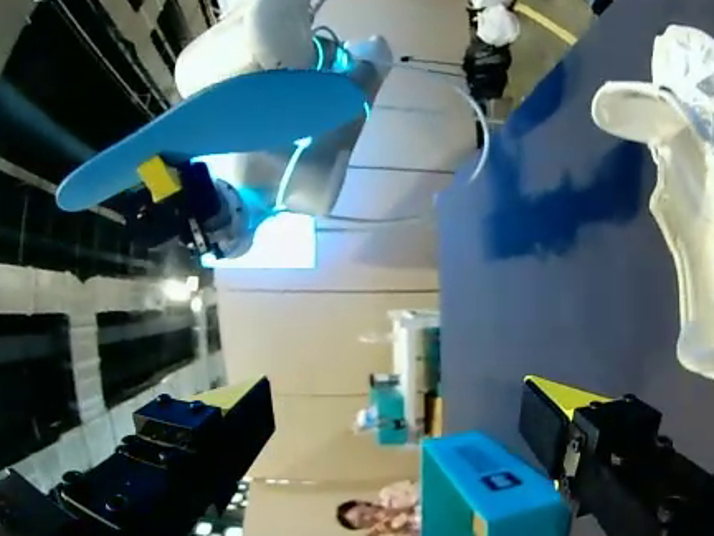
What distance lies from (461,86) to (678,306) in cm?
244.6

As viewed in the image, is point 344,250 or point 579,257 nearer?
point 579,257

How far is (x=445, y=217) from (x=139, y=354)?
4740 mm

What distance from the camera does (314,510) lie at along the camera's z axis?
2.214 m

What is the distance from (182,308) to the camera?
496.6 cm

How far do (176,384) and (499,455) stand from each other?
5551mm

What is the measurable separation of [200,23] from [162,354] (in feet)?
15.935

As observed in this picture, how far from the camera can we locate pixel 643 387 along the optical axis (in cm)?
26.5

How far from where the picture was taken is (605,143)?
32.7cm

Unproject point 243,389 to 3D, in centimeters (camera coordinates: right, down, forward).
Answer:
(-3.4, 3.6, 9.7)

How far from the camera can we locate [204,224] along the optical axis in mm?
336

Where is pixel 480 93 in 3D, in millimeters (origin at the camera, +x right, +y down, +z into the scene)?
(840, -1224, 2122)

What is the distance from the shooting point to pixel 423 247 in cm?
229.0

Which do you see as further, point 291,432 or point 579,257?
point 291,432

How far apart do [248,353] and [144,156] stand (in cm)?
228.7

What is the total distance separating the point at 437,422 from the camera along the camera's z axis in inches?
70.17

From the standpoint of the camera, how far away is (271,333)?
7.576ft

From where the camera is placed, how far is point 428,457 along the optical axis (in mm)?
691

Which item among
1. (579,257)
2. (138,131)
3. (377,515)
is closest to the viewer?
(138,131)

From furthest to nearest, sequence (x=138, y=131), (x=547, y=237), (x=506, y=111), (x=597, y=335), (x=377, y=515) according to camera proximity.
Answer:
(x=506, y=111)
(x=377, y=515)
(x=547, y=237)
(x=597, y=335)
(x=138, y=131)

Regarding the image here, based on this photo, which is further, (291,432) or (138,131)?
(291,432)

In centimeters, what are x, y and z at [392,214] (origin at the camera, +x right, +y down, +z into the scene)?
(22.9, -34.9, 225.2)

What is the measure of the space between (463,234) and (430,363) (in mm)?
1505
